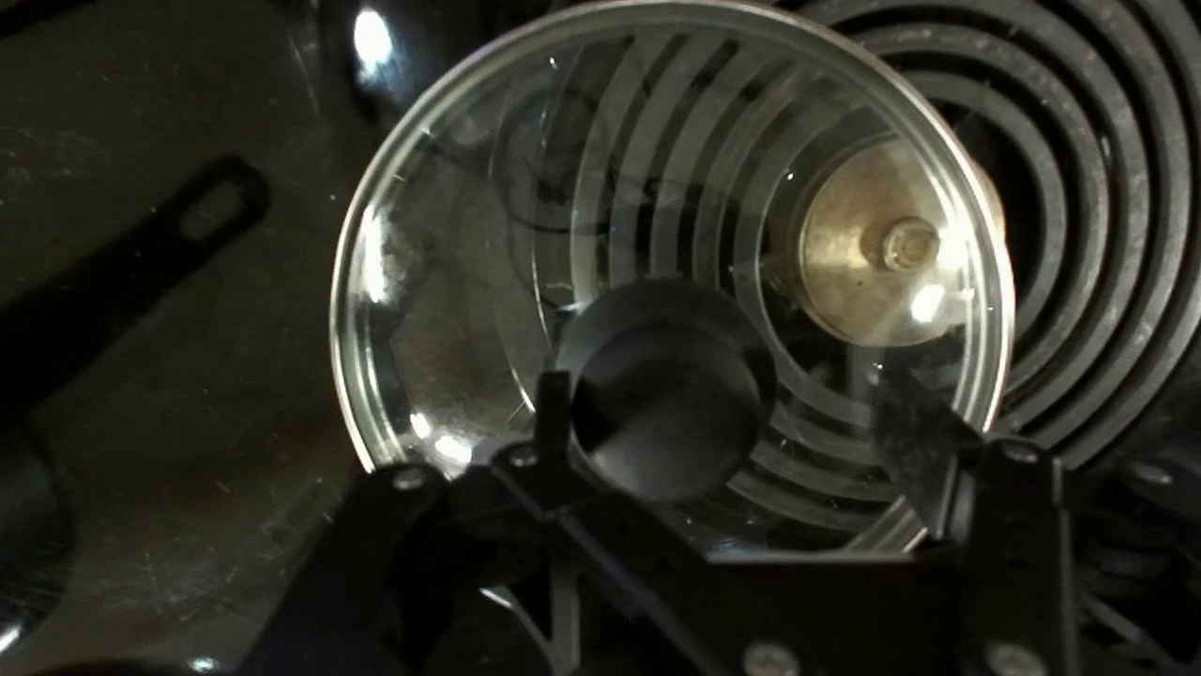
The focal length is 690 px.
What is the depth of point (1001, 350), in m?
0.20
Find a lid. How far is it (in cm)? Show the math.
Position in the image: (664, 139)
Opposite edges: (358, 188), (1009, 342)
Apparent size = √((1009 - 358)² + (342 - 188)²) = 669 px
Actual size ≈ 19.0 cm
Distance from the camera = focal length · actual size / apparent size = 690 · 19.0 / 669 = 19.6 cm
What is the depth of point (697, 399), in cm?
15.8
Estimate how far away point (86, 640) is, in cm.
23.9
